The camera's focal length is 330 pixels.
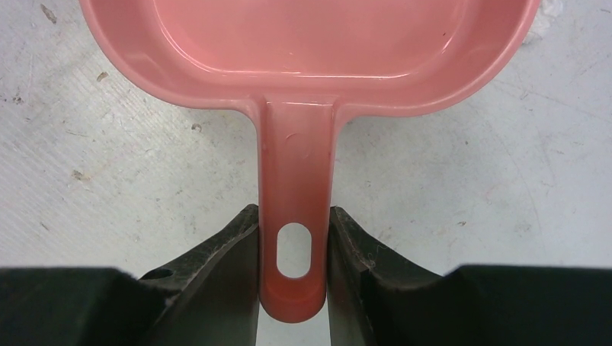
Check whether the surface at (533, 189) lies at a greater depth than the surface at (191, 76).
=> Yes.
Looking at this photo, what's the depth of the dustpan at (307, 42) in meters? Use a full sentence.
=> From where the picture was taken, the dustpan at (307, 42) is about 0.126 meters away.
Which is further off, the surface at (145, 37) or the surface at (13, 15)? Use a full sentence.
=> In terms of distance to the camera, between the surface at (145, 37) and the surface at (13, 15) the larger belongs to the surface at (13, 15).
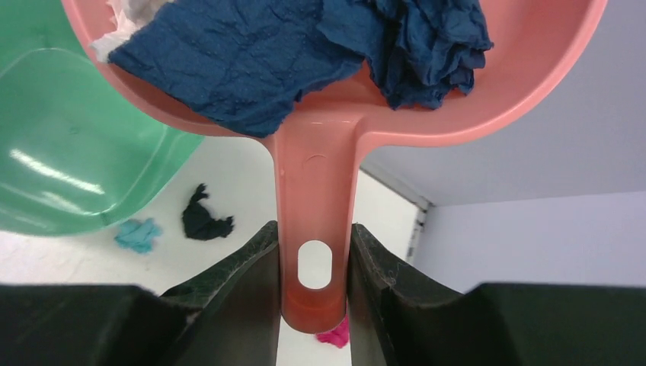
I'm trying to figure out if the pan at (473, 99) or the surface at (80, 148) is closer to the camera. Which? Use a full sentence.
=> The pan at (473, 99) and the surface at (80, 148) differ in depth, and the closer of them is the pan at (473, 99).
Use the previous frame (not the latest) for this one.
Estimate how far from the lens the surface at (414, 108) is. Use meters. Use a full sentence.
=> Along the camera's viewing axis, the surface at (414, 108) is 0.108 meters out.
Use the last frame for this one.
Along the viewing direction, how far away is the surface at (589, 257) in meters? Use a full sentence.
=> The distance from the camera to the surface at (589, 257) is 0.435 meters.
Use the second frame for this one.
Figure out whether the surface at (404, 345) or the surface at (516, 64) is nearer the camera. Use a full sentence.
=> Looking at the surface at (516, 64) and the surface at (404, 345), the camera sits closer to the surface at (404, 345).
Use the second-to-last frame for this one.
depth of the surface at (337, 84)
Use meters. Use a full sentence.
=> From the look of it, the surface at (337, 84) is 0.125 meters from the camera.
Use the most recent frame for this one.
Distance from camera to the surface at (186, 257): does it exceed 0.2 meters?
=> Yes.
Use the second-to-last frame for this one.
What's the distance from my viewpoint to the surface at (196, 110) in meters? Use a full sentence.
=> Along the camera's viewing axis, the surface at (196, 110) is 0.211 meters out.
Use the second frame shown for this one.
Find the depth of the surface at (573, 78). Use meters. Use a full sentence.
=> In camera coordinates, the surface at (573, 78) has a depth of 0.298 meters.
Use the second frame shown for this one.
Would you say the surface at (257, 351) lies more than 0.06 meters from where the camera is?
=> Yes.
